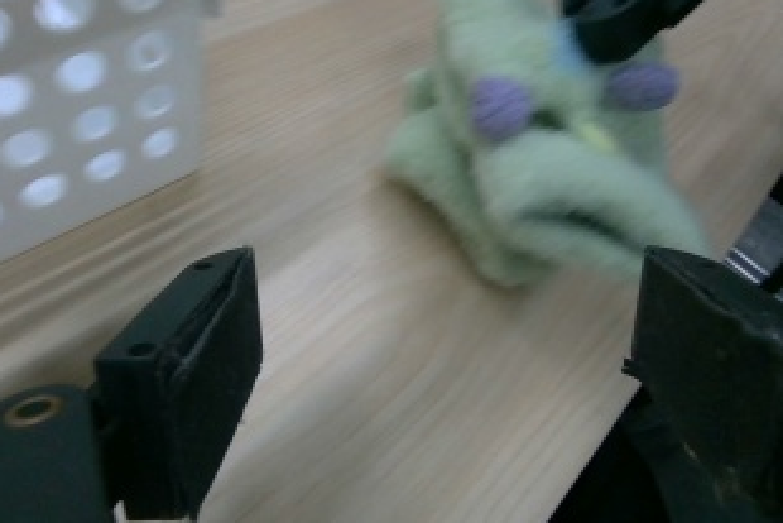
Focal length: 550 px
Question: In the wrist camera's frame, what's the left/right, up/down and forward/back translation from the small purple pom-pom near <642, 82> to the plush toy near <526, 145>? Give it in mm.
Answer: left: 30 millimeters; down: 16 millimeters; back: 2 millimeters

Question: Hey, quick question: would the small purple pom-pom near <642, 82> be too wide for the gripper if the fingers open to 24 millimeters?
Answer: nope

